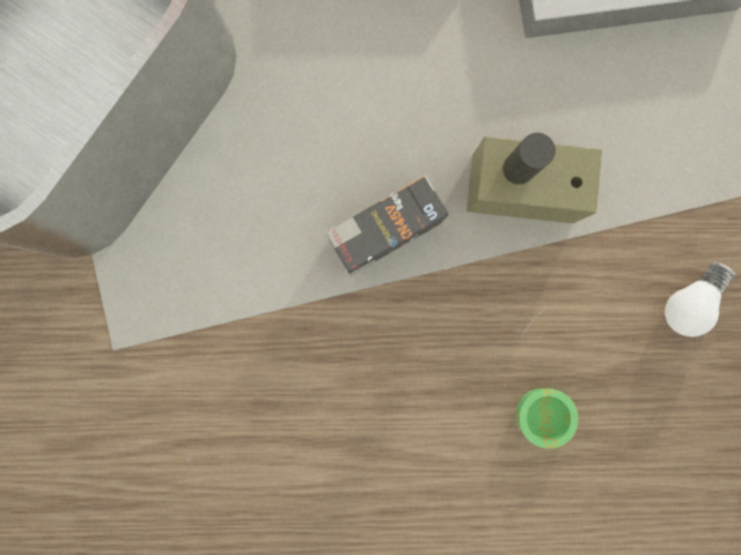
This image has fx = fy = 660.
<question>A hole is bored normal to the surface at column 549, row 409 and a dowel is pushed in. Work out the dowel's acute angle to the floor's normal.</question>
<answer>0 deg</answer>
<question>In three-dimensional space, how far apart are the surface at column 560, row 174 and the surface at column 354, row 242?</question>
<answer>0.11 metres</answer>
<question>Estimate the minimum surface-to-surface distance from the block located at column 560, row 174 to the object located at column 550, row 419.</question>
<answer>0.09 metres</answer>
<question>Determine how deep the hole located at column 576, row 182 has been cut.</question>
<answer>0.01 metres</answer>
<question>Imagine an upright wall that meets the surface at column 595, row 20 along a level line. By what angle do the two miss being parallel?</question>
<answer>0 deg</answer>
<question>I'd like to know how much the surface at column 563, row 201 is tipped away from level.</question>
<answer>1 deg</answer>
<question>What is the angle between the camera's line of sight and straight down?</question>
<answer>4 deg</answer>
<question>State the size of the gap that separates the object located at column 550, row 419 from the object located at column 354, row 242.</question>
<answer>0.11 metres</answer>
